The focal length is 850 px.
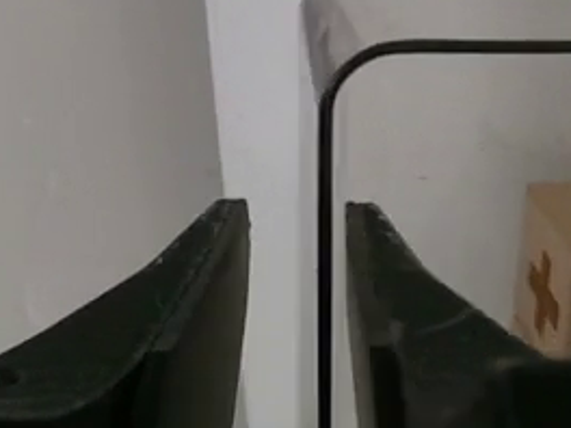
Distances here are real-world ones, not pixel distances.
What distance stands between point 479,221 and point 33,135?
1.128 feet

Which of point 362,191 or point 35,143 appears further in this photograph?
point 35,143

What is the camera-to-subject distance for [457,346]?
82mm

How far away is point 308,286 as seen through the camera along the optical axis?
1.231ft

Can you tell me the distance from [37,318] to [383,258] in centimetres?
45.8

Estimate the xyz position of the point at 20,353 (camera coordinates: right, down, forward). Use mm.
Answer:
(-26, 13, 85)

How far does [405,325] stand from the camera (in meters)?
0.09

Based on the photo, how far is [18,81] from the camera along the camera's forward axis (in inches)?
19.66

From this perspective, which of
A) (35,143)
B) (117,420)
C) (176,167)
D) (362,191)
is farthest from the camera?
(176,167)

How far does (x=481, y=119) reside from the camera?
0.23m

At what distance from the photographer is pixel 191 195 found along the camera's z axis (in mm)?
557

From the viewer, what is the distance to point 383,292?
9.9cm

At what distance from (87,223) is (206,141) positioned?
9.1cm

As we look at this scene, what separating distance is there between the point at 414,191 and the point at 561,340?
0.10 metres

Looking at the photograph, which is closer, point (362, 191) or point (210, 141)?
point (362, 191)

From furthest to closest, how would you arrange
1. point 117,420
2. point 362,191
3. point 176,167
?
1. point 176,167
2. point 362,191
3. point 117,420

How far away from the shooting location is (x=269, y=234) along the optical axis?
0.42 metres

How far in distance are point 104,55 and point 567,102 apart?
37.1cm

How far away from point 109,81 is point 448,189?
321 mm

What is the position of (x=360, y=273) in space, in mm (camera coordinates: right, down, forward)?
(10, 8, 112)

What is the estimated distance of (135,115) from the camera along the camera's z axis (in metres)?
0.53

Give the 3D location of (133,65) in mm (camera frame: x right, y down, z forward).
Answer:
(-94, -93, 524)

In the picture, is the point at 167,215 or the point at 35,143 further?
the point at 167,215
